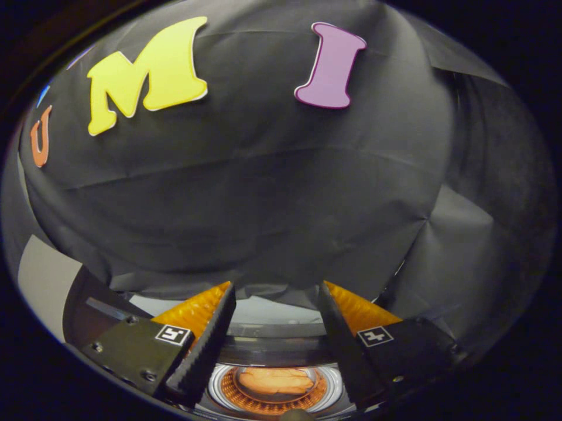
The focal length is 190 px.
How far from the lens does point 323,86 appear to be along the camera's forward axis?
308 millimetres

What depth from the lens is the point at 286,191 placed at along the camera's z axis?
492 mm

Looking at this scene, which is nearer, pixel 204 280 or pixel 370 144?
pixel 370 144

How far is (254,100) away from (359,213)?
1.364 ft

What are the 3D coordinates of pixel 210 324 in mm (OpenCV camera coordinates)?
(-40, 73, 82)

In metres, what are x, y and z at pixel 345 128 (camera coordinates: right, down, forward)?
(0.149, -0.218, 0.379)

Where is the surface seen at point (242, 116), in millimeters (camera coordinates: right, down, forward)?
(-80, -228, 343)

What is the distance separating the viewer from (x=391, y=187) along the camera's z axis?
16.12 inches

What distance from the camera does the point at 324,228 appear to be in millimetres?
568

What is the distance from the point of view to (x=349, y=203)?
49.0cm

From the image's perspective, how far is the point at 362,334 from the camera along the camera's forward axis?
2.60 inches

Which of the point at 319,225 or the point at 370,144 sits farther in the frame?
the point at 319,225

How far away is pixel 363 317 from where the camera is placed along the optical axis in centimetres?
8.8

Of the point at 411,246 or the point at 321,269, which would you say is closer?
the point at 411,246

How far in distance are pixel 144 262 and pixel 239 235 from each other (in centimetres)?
51.6

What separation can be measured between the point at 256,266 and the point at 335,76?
0.784m

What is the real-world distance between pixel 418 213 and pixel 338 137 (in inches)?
12.14

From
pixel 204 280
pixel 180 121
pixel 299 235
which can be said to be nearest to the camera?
pixel 180 121

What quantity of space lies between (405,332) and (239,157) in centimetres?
44.0

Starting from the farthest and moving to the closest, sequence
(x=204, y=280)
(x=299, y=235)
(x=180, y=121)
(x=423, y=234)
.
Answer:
(x=204, y=280) > (x=299, y=235) > (x=423, y=234) > (x=180, y=121)

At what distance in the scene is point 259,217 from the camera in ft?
1.793

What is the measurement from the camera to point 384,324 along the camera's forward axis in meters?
0.076

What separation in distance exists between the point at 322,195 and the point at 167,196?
42.3 cm
